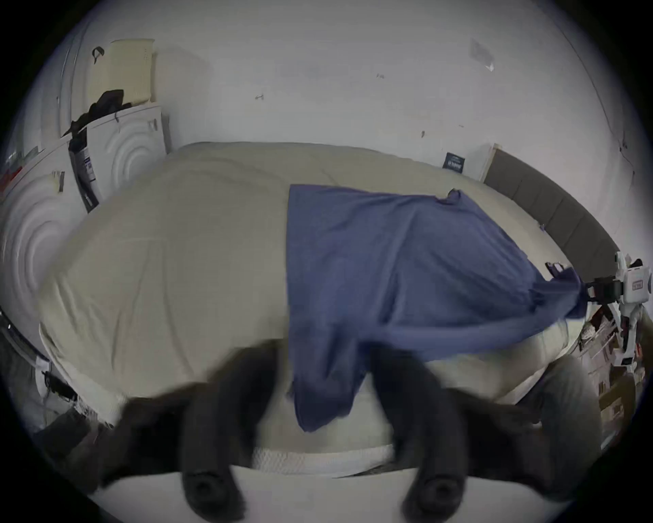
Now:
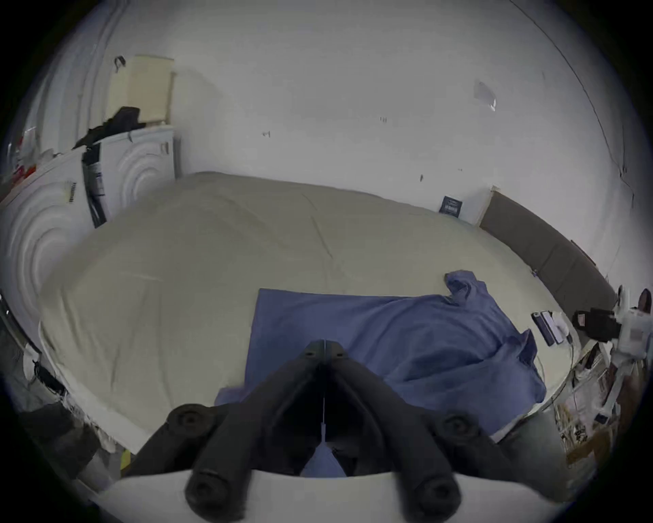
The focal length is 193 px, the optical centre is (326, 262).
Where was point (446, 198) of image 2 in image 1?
[449, 154]
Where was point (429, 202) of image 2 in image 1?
[432, 159]
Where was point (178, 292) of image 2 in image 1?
[185, 246]
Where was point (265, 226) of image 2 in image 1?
[273, 176]
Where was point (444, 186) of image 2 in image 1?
[445, 142]
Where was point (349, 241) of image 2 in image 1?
[363, 186]
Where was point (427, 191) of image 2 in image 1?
[428, 148]
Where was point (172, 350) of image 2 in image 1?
[183, 308]
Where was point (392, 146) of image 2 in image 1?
[391, 102]
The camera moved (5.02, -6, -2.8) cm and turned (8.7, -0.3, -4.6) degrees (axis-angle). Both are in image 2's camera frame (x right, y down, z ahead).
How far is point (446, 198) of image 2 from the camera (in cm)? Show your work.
Same point in image 1: (449, 154)
Lens distortion: too large to triangulate
Depth ≈ 113.0 cm
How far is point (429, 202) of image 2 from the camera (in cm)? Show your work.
Same point in image 1: (432, 159)
Lens distortion: too large to triangulate
Depth ≈ 115.3 cm
